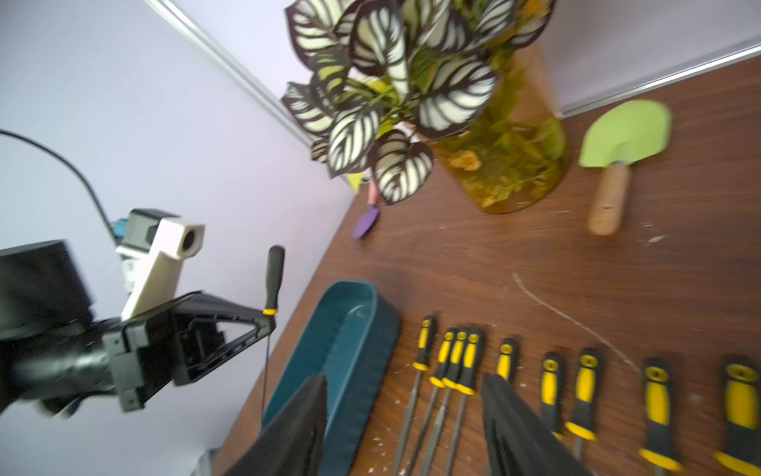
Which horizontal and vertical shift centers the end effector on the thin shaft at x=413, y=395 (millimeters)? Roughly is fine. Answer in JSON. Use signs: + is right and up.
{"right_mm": 23, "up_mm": -215}
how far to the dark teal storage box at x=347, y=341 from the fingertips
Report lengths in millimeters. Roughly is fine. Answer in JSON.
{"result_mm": 402}
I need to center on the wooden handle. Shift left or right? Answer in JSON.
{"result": "right"}
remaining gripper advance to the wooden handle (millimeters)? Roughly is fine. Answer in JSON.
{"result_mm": 175}
